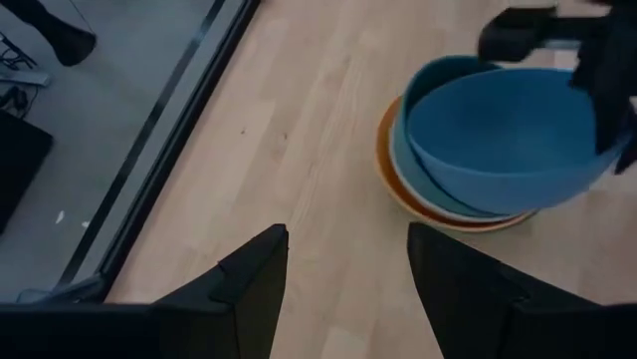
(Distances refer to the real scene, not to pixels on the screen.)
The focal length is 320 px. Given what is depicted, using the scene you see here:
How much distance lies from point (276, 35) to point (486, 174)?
0.449m

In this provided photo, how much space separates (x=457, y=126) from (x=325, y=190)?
0.176 meters

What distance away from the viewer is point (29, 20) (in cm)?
180.9

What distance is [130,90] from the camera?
178.5 centimetres

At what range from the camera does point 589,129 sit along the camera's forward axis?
0.238 meters

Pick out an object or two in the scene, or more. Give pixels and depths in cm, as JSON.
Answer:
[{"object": "blue bowl", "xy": [503, 135], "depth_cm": 28.8}]

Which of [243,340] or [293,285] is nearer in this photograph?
[243,340]

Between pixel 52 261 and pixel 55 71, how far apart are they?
1321 mm

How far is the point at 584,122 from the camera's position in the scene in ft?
0.794

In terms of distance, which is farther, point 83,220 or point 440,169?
point 83,220

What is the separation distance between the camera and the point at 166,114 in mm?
1641

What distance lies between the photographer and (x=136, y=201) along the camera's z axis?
461mm

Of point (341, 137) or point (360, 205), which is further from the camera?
point (341, 137)

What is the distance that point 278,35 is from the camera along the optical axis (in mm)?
547

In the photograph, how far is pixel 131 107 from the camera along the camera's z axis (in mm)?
1727

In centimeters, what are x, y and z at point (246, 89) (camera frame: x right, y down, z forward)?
(-12.0, -14.9, 51.5)

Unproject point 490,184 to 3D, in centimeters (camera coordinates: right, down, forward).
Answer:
(12.1, 0.2, 23.0)

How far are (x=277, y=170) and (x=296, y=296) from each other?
0.167 metres
